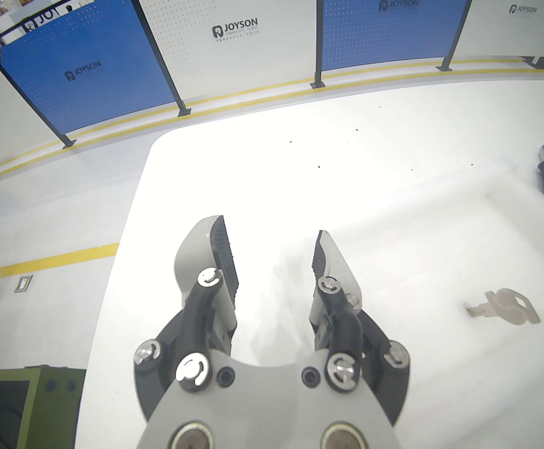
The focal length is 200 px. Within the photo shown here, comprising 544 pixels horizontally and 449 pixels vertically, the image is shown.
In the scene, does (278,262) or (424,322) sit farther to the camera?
(278,262)

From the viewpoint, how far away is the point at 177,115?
212.0 centimetres

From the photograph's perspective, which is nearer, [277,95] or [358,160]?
[358,160]

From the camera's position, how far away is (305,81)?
6.939 ft

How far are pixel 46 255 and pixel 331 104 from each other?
192.0 cm

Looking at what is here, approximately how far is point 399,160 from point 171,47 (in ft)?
7.91

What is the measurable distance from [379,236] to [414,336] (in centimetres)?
9.1

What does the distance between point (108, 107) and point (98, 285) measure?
203.5 centimetres

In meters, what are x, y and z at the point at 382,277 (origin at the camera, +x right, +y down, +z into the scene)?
(0.097, 0.038, 0.171)

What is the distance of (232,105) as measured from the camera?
6.700 ft

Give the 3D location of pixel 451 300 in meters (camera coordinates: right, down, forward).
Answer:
(0.145, 0.054, 0.153)

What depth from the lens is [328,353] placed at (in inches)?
2.51

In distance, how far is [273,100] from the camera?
1.99 metres

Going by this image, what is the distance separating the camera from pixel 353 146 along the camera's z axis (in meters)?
0.29

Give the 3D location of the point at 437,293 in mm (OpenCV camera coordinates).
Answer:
(136, 49, 157)

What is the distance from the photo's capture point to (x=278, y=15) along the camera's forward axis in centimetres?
164.0

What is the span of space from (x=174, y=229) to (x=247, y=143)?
18.5 centimetres

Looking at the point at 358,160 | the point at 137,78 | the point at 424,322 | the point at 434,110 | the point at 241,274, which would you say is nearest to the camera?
the point at 424,322

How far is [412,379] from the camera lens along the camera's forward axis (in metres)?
0.13

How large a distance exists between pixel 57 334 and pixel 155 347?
4.749 ft

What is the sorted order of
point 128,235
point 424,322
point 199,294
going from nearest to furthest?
point 199,294
point 424,322
point 128,235

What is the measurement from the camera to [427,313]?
0.15 metres
